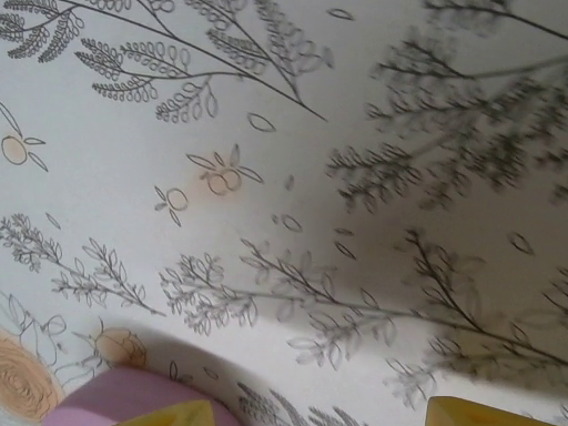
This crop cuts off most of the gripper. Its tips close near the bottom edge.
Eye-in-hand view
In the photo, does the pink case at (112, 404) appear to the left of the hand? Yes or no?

yes

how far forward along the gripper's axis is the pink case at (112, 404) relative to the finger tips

about 0.9 in

